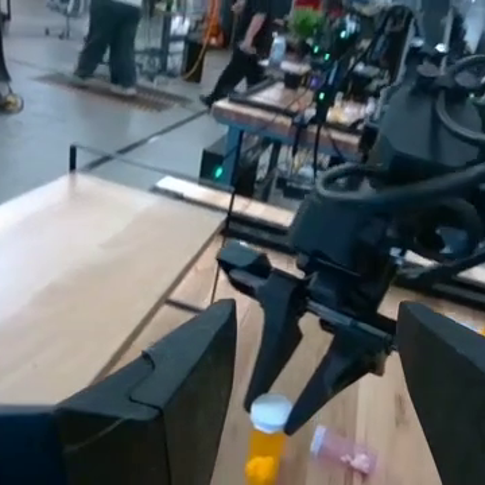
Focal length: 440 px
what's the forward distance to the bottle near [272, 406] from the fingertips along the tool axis 14.4 centimeters
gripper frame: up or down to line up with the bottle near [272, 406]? down
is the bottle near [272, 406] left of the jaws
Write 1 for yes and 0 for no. 1
